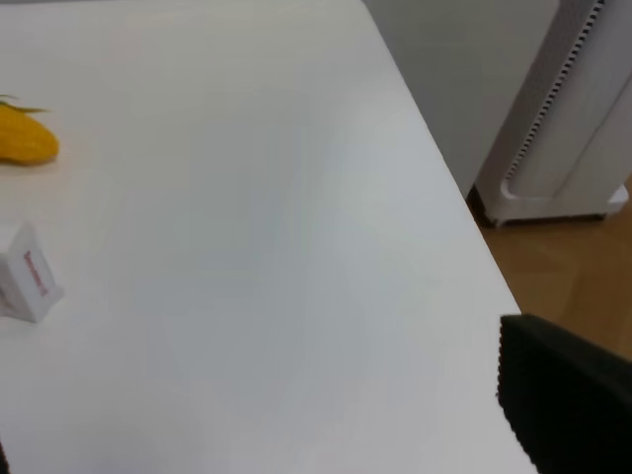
> What distance is point (617, 225) from the camera at, in cm?
153.5
> Let me know the depth of the white appliance located at (573, 119). [cm]
117.9
> Tell me the distance between point (180, 419) and the white appliance located at (573, 119). [cm]
107.8
